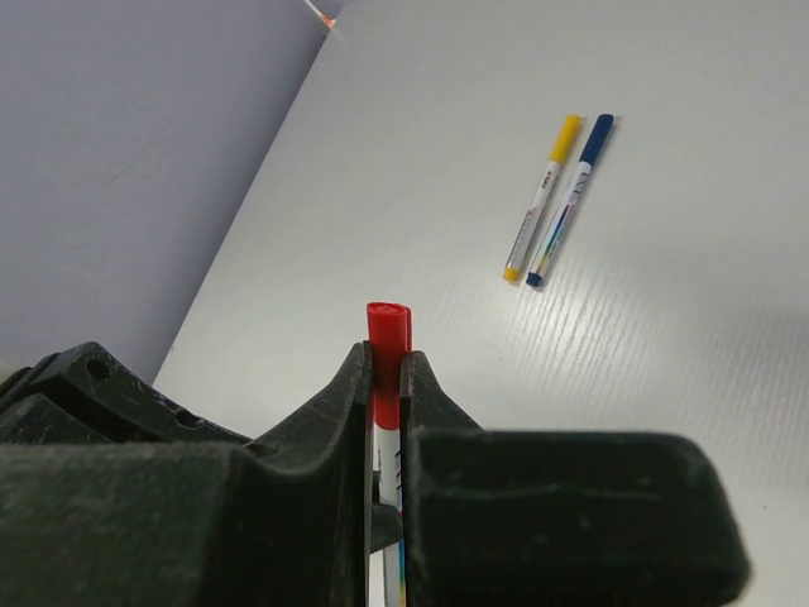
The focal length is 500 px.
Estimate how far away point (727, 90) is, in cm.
32.6
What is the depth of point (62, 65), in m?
0.571
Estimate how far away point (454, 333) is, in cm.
38.6
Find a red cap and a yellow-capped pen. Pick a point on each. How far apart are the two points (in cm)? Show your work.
Red cap: pixel (388, 319), depth ≈ 13.8 cm
Yellow-capped pen: pixel (569, 132), depth ≈ 38.4 cm
Difference in the image plane ≈ 18.6 cm
Depth difference = 38.4 − 13.8 = 24.6 cm
Distance = √(difference in the image plane² + depth difference²) = √(18.6² + 24.6²) = 30.8 cm
